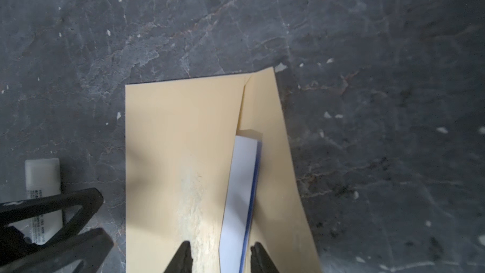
Input: side-to-side offset of the white glue stick from fingertips
Give it in m. Round it.
Output: left by 0.17m
Input: Distance between end-effector fingertips and the letter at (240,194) (m)? Round it.
Output: approximately 0.03m
Input: Project the fingertip-to-white glue stick vector onto the approach axis: how long is it (m)? Round it.
Output: approximately 0.08m
